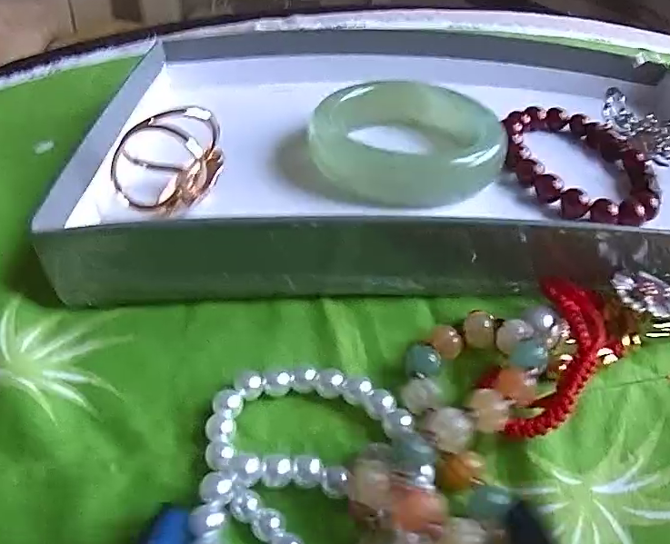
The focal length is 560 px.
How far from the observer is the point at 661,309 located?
147mm

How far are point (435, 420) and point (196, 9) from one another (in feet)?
3.42

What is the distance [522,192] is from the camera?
21.3 centimetres

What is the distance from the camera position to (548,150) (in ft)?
0.79

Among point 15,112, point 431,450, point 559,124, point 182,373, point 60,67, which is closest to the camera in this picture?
point 431,450

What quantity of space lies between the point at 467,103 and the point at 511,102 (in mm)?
60

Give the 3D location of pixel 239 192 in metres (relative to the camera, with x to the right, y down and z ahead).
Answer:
(-0.036, -0.031, 0.210)

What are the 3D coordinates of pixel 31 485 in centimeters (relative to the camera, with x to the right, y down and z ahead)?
(-8.0, 5.2, 12.3)

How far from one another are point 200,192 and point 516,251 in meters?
0.11

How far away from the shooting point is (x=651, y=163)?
238 mm

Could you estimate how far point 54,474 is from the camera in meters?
0.13

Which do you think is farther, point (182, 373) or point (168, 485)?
point (182, 373)

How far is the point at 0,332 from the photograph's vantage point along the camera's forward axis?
0.16 m

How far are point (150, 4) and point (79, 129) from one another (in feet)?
2.62

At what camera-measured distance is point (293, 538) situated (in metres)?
0.11

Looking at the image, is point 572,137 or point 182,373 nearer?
point 182,373

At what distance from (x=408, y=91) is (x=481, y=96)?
0.197ft

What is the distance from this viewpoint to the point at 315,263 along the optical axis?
0.16 m

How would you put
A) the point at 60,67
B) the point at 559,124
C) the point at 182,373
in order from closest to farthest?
the point at 182,373, the point at 559,124, the point at 60,67

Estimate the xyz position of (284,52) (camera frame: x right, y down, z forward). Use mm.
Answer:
(-27, -119, 284)

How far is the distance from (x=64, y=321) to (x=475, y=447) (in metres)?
0.13

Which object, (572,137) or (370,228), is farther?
(572,137)

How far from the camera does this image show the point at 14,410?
0.14 metres
